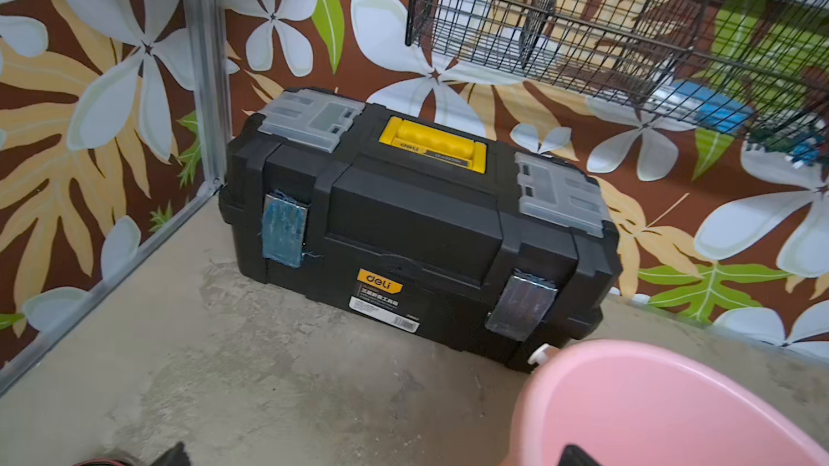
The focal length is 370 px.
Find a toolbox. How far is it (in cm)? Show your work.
Pixel: (438, 231)
Edge pixels: (227, 160), (610, 289)
Span in pixels = √((610 − 227)² + (289 − 160)²) = 404 px
Real span ≈ 38.2 cm
Distance = focal length × real span / span in pixels = 370 × 38.2 / 404 = 35.0 cm
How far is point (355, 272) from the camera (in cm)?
41.0
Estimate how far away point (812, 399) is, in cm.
51.4
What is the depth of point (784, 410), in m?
0.49
